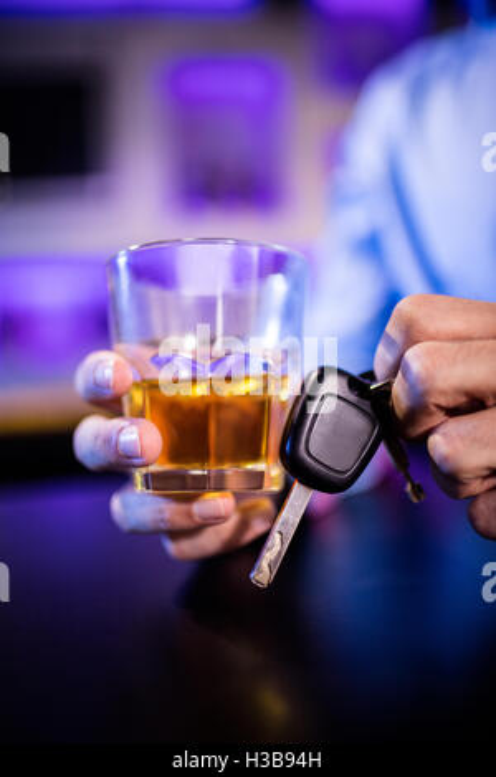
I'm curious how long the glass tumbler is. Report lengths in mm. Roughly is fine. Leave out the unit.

92

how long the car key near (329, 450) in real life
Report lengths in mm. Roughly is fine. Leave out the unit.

81

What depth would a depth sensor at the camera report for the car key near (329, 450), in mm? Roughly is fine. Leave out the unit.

274

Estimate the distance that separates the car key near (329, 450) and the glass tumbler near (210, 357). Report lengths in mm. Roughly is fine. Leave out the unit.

55

